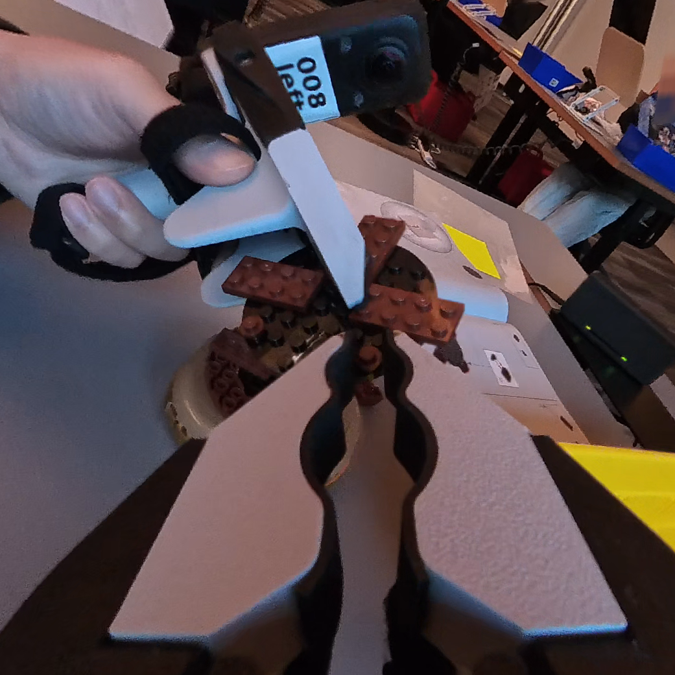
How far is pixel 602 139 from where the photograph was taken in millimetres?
2203

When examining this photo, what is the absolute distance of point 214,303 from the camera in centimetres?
20.7

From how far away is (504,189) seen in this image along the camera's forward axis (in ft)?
11.35

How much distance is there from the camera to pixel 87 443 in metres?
0.23

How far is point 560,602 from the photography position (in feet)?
0.20

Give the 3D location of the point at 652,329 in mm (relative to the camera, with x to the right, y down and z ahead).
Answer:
(333, -6, 526)

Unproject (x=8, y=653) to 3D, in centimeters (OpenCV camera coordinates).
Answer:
(-3.9, 3.8, 6.2)

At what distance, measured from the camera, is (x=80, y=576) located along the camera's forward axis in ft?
0.23

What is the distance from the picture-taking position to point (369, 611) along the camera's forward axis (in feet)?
0.73

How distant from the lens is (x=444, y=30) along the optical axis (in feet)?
11.40

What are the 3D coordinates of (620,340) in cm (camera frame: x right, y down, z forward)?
(31.1, 0.6, 54.8)

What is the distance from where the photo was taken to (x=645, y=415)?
1.623 feet
